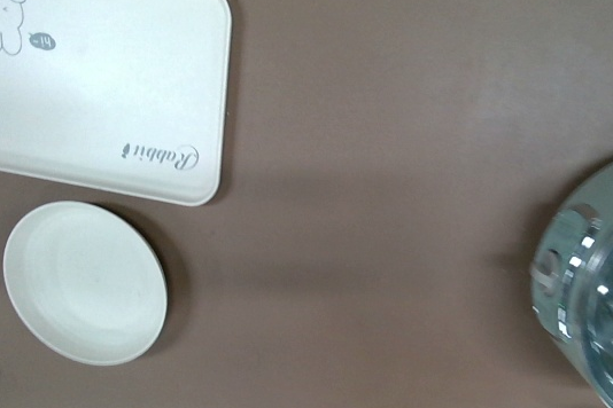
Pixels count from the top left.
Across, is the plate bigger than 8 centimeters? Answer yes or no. Yes.
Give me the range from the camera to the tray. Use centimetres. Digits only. 45.9
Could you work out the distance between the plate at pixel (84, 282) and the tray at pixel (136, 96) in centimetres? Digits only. 23.0
